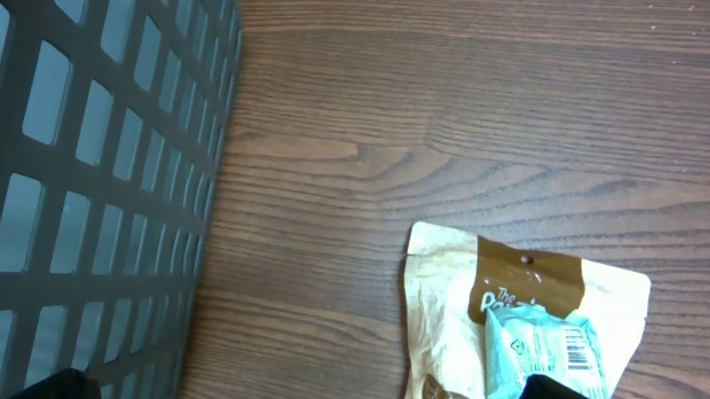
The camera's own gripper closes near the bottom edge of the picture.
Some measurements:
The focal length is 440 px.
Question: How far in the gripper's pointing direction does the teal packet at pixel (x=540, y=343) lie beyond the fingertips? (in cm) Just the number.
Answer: 12.6

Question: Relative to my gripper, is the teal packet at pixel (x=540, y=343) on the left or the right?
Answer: right

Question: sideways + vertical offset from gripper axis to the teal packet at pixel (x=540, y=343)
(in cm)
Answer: 13.8 right / 8.8 down

